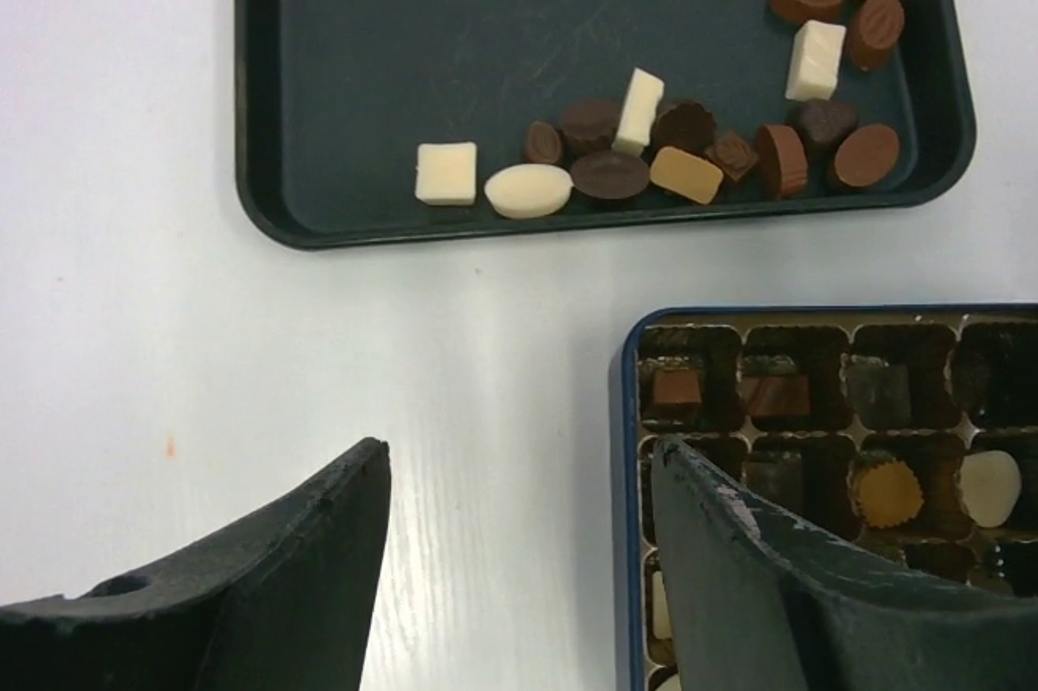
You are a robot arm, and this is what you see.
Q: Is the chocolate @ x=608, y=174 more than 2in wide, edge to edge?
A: No
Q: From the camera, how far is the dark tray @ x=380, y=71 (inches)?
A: 13.5in
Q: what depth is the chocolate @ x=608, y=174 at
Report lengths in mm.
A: 315mm
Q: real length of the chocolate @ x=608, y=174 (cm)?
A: 3.6cm
